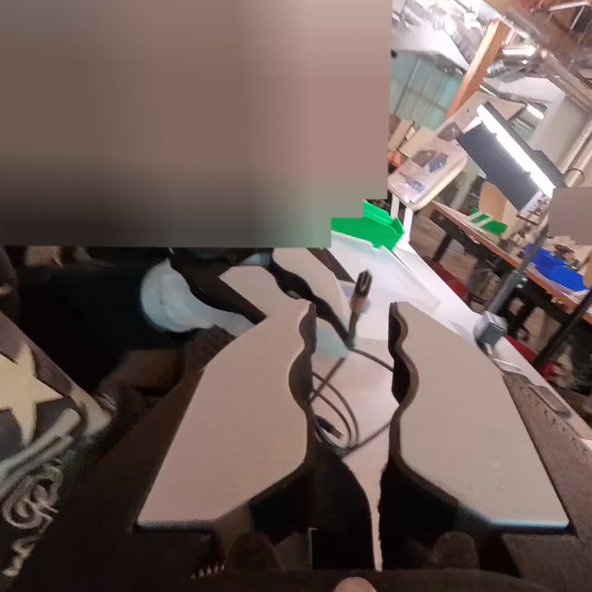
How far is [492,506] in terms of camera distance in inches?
2.28

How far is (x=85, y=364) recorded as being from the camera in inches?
12.25

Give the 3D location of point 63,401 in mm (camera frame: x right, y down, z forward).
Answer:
(-132, 65, 253)

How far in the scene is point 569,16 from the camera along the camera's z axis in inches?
178.17

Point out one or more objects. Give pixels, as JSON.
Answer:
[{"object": "green bin", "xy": [368, 225]}]

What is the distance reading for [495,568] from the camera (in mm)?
55

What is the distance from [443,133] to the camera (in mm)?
1421

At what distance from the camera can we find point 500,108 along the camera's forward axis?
4.073ft

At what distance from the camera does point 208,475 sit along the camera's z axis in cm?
7.1

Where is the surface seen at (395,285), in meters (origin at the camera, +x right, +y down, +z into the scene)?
(0.203, -0.015, 0.755)

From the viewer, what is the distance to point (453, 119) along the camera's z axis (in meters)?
1.42
